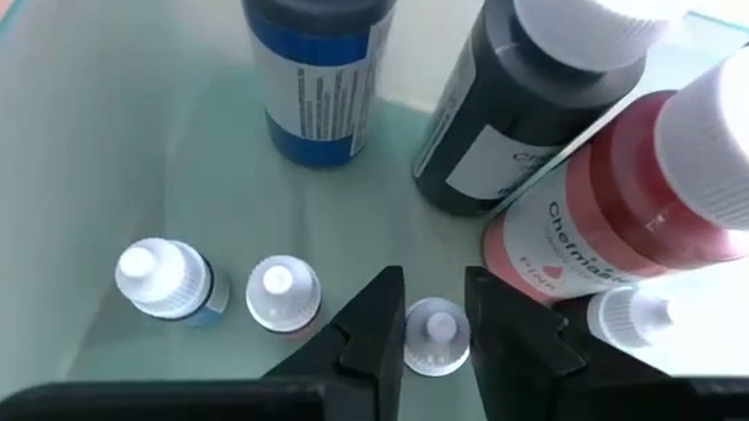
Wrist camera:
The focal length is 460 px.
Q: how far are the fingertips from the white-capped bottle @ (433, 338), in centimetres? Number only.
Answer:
1.6
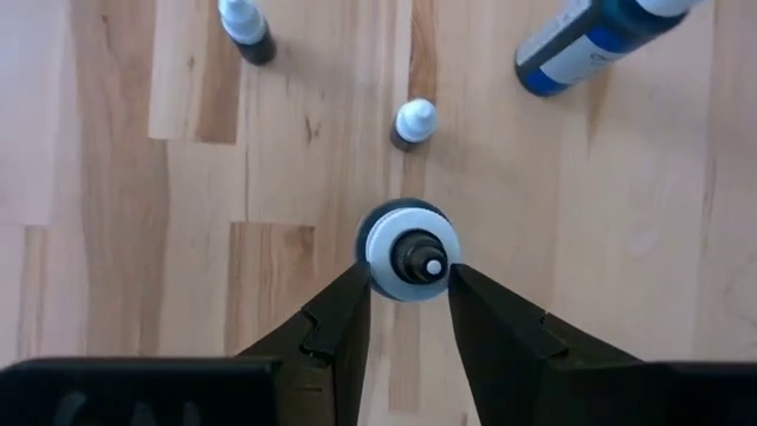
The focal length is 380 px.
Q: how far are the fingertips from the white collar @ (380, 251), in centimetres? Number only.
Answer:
1.4
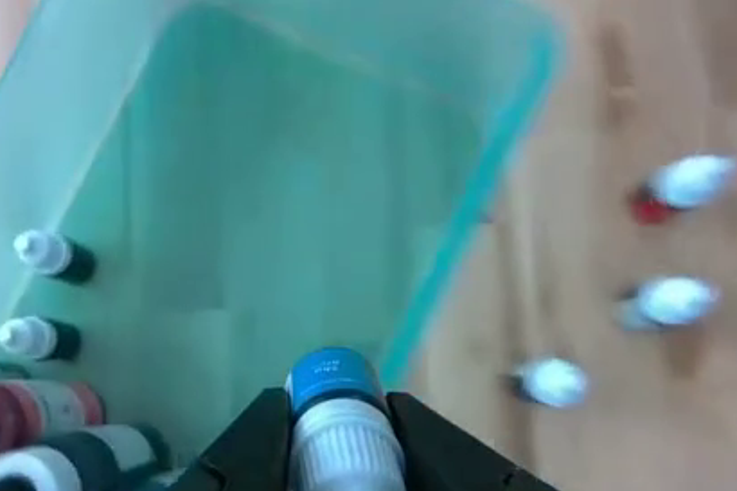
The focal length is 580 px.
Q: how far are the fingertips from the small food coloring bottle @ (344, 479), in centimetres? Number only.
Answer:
3.1
